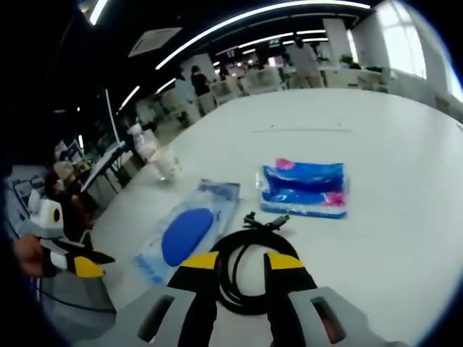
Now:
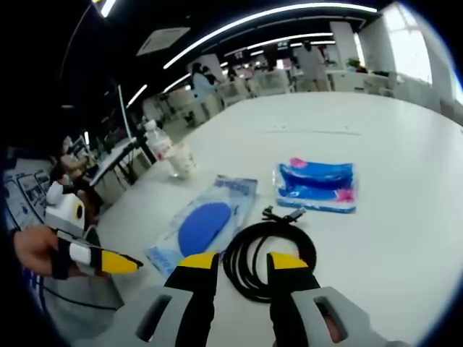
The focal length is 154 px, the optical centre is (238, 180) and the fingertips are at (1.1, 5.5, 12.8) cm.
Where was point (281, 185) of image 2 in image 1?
[265, 189]
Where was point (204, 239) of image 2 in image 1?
[186, 246]
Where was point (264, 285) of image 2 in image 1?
[245, 296]
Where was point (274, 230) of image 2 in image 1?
[256, 238]
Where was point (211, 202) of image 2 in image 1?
[194, 208]
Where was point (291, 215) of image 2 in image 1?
[274, 223]
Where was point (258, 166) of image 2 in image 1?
[244, 168]
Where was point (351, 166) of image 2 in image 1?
[341, 167]
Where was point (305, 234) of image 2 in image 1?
[288, 243]
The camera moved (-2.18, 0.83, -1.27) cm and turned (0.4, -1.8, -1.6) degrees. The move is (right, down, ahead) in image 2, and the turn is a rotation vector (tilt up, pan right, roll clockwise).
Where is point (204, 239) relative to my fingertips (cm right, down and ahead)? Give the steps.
Match in image 1: (186, 246)
Lens distortion: too large to triangulate
Estimated depth ~ 22.0 cm
Right of the camera ~ -5.2 cm
Down from the camera ~ 9.0 cm
From the fingertips = (right, down, depth) - fingertips = (-5.2, 9.0, 22.0) - (1.1, 5.5, 12.8) = (-6.3, 3.5, 9.2) cm
Would closing now pinch that exact spot? no
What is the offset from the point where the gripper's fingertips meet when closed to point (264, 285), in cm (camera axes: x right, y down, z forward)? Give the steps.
Match in image 1: (245, 296)
Lens distortion: too large to triangulate
Estimated depth ~ 14.2 cm
Right of the camera ~ 2.9 cm
Down from the camera ~ 11.7 cm
From the fingertips = (right, down, depth) - fingertips = (2.9, 11.7, 14.2) - (1.1, 5.5, 12.8) = (1.8, 6.2, 1.4) cm
Would closing now pinch that exact spot? no
